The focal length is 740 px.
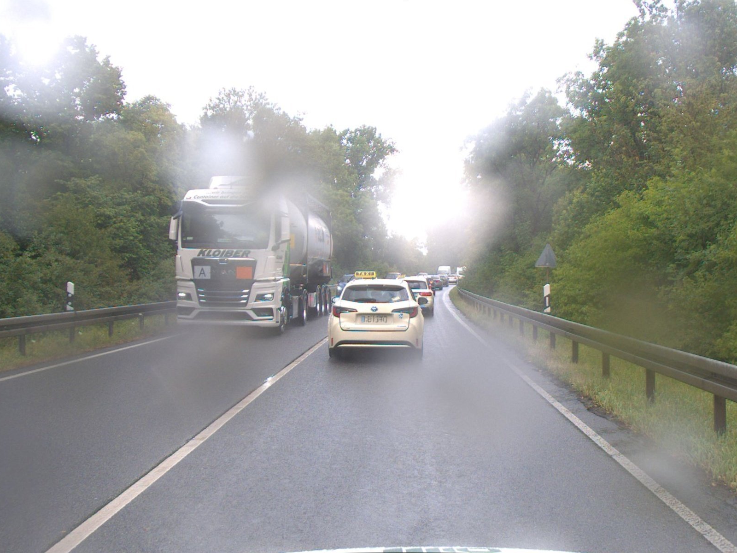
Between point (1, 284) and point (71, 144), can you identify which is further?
point (71, 144)

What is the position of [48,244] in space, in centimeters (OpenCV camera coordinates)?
(-865, -82, 2056)

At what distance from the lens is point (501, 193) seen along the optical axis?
41.5 meters

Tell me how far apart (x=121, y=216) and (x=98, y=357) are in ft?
44.3

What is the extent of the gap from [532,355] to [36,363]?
8.89m

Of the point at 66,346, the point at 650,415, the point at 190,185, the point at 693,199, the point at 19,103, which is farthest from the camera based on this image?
the point at 190,185

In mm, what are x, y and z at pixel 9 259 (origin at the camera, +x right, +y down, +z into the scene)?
(-8627, -389, 18334)

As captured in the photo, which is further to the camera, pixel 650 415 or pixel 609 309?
pixel 609 309

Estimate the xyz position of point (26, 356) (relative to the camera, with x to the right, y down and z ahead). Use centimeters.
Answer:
(-612, 137, 1365)

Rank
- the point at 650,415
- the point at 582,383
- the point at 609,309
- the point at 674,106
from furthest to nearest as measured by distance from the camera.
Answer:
the point at 674,106 → the point at 609,309 → the point at 582,383 → the point at 650,415

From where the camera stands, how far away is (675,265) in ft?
49.4

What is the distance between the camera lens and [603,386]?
956cm

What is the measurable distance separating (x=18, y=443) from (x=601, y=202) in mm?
21394

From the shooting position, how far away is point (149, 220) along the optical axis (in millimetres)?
28231

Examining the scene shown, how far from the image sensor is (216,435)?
7.26m

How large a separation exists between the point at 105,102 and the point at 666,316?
21529 mm

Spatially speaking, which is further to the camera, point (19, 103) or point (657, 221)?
point (19, 103)

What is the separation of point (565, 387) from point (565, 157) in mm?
32733

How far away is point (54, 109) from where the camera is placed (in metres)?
27.4

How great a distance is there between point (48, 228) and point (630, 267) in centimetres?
1571

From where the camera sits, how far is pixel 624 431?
7469 millimetres

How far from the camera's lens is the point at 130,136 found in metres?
28.7

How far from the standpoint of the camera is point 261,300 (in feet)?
61.7
